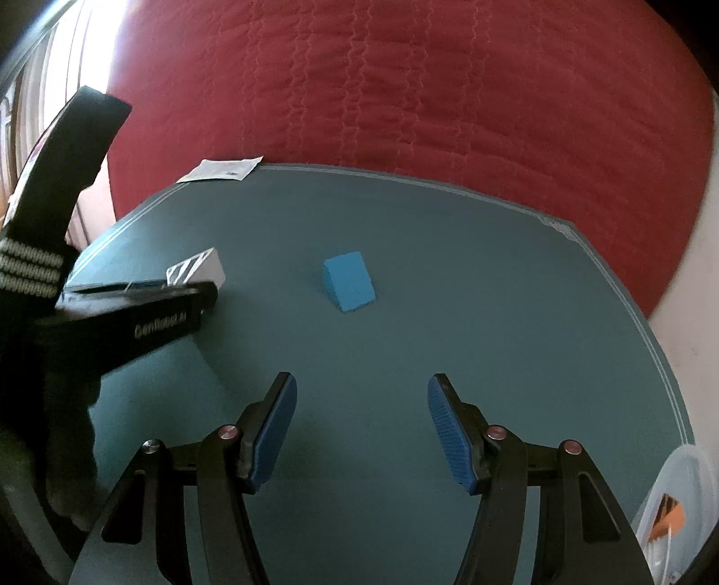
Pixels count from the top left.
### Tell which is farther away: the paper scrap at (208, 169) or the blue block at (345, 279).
paper scrap

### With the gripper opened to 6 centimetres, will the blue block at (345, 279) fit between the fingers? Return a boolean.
True

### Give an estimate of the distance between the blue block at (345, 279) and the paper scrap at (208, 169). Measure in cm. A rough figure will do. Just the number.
42

